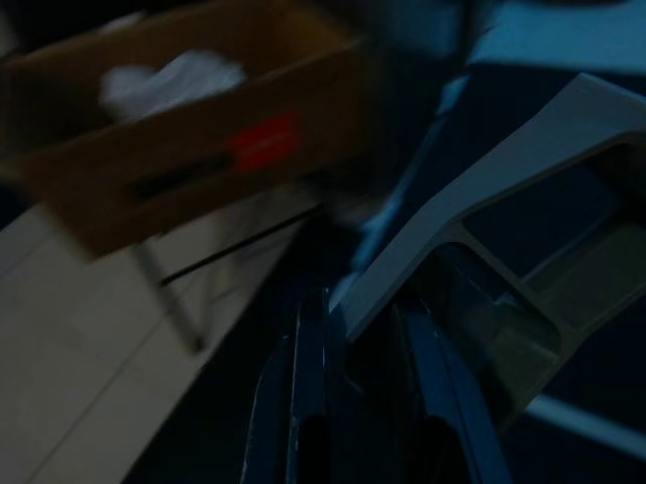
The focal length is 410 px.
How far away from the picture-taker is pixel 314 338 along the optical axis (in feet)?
0.287

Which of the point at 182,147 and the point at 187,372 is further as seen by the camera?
the point at 187,372

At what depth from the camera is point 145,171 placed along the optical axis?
1.669ft

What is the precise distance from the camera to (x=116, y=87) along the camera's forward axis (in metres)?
0.632

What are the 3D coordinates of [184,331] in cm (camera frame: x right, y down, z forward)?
(-29.2, 19.7, 87.0)

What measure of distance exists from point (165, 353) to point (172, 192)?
1.653ft

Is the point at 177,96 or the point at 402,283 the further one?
the point at 177,96

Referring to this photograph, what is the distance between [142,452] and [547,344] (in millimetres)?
873

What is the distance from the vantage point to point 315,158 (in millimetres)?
615

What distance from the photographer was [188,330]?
34.64 inches

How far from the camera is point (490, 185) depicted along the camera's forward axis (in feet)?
0.319

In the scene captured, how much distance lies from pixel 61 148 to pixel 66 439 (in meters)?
0.664

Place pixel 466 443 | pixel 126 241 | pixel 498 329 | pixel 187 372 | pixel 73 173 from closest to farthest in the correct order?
pixel 466 443 → pixel 498 329 → pixel 73 173 → pixel 126 241 → pixel 187 372

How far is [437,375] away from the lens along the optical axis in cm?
7.4

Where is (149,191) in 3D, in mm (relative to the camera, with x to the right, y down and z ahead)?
(-222, -60, 531)

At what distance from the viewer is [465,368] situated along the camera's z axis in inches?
2.99

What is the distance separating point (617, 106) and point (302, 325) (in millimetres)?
82

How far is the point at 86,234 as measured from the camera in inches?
21.19

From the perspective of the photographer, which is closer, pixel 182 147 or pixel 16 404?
pixel 182 147

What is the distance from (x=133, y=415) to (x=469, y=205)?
920 mm

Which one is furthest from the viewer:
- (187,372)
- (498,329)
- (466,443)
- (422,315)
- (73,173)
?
(187,372)

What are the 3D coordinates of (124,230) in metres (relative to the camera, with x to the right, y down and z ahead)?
(-0.267, -0.010, 0.557)

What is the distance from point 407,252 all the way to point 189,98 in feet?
2.016
